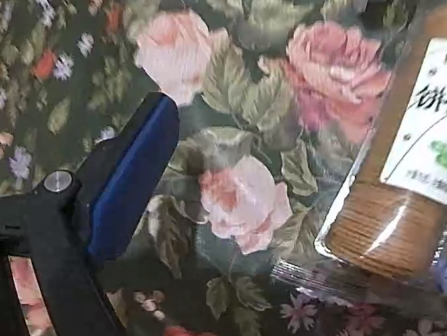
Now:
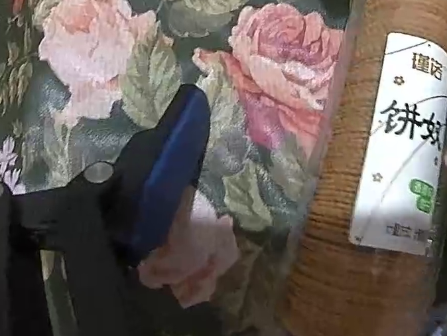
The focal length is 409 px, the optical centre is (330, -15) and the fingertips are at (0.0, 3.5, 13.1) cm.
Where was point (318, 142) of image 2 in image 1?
[356, 127]
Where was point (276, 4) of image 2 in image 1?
[323, 22]
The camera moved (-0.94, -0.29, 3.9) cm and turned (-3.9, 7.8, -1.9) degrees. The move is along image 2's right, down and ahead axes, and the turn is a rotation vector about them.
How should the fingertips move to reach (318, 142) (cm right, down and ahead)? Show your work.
Same point in image 1: (356, 127)
Lens distortion: small
Without the rotation = (356, 127) rotated by (3.9, -7.8, 1.9) degrees = (296, 96)
Parallax in y = 96 - 142 = -46 px
Pixels from centre = 96 - (-15) = 111 px
Depth = (focal length * move down - pixels from centre * move ahead) / parallax = (409 * (-0.29) - 111 * 3.9) / (-46) = (-118.61 - 432.9) / (-46) = -551.51 / (-46) = 12.0 cm
Right of the camera ~ -0.4 cm
Down from the camera ~ 4.9 cm
From the fingertips = (right, down, depth) - fingertips = (-0.4, 4.9, 12.0) - (0.0, 3.5, 13.1) = (-0.4, 1.4, -1.1) cm
Between the fingers? maybe
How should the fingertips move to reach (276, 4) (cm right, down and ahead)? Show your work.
Same point in image 1: (323, 22)
Lens distortion: too large to triangulate
Estimated depth ~ 14.9 cm
Right of the camera = (x - centre x) * depth / focal length = (276 - 330) * 14.9 / 409 = -2.0 cm
Down from the camera = (y - centre y) * depth / focal length = (4 - (-15)) * 14.9 / 409 = 0.7 cm
From the fingertips = (right, down, depth) - fingertips = (-2.0, 0.7, 14.9) - (0.0, 3.5, 13.1) = (-2.0, -2.8, 1.8) cm
Between the fingers? no
